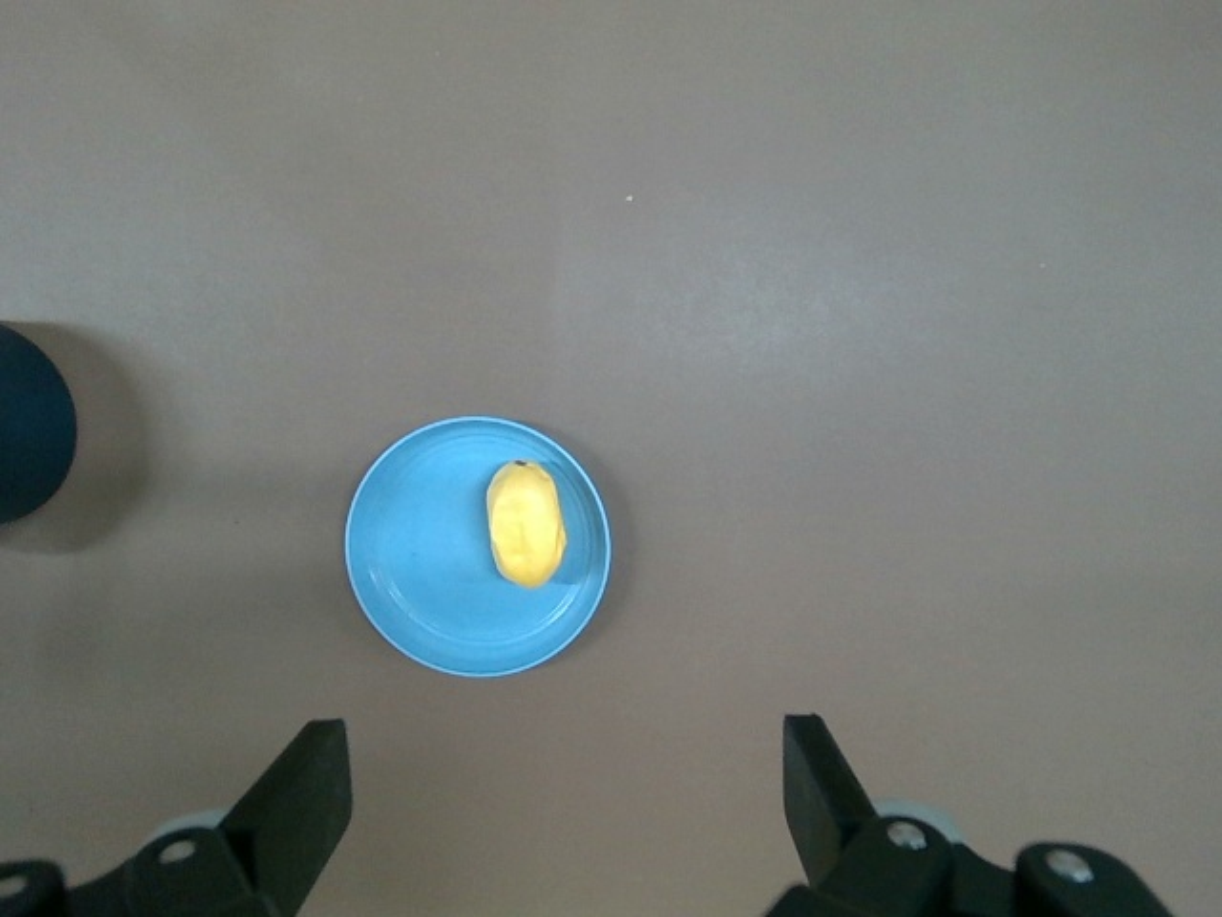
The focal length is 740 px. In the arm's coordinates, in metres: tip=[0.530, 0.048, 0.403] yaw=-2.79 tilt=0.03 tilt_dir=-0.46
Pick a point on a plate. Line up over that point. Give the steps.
Plate: pixel (430, 591)
Where the gripper would land: (605, 488)
Error right in the image ~ -0.138 m
Error up in the image ~ -0.079 m
Image right, in the arm's axes = (cos(yaw), sin(yaw)) = (cos(-2.79), sin(-2.79)) = (-0.939, -0.344)
Image up, in the arm's axes = (-sin(yaw), cos(yaw)) = (0.344, -0.939)
Move = error right * image right + error up * image up = -0.138 * (-0.939, -0.344) + (-0.079) * (0.344, -0.939) = (0.102, 0.122) m
Target = tip + move = (0.530, 0.048) + (0.102, 0.122) = (0.632, 0.170) m
Length of the move = sqrt(0.102**2 + 0.122**2) = 0.159 m
Lined up before moving (within 0.02 m)? 0.159 >= 0.02, so no
